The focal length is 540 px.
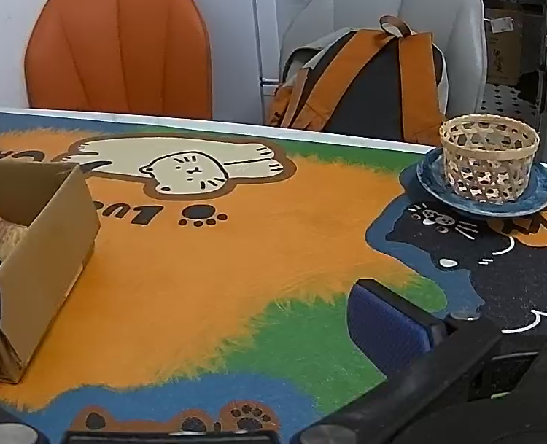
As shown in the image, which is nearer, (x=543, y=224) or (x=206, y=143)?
(x=543, y=224)

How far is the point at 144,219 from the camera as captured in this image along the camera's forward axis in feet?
1.964

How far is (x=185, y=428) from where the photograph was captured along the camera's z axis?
1.208ft

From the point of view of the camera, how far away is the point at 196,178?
0.670 m

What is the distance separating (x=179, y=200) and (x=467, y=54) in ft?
2.075

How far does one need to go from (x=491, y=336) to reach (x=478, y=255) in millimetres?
461

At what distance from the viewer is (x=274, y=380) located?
1.329 feet

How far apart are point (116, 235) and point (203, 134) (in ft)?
0.866

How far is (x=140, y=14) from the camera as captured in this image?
126.7 cm

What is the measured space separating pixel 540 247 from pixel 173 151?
0.488 m

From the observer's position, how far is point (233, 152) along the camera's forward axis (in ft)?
2.395

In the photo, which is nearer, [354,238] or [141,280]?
[141,280]

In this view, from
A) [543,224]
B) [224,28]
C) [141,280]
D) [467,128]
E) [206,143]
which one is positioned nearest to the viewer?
[141,280]

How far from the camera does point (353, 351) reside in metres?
0.428

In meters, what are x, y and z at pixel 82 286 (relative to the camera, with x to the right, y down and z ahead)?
(-0.181, 0.065, 0.499)

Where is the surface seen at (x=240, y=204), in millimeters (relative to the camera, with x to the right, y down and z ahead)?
(-37, -20, 618)

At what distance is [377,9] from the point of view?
1080 millimetres

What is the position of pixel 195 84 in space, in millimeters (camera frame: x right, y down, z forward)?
(-187, -332, 1283)

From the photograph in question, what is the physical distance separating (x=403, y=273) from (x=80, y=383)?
301 mm

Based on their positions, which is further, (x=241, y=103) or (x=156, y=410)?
(x=241, y=103)

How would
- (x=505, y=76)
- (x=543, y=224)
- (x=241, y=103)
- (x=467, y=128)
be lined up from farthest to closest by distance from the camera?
(x=505, y=76)
(x=241, y=103)
(x=467, y=128)
(x=543, y=224)

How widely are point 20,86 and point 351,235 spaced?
102.9cm

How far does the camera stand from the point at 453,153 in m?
0.552
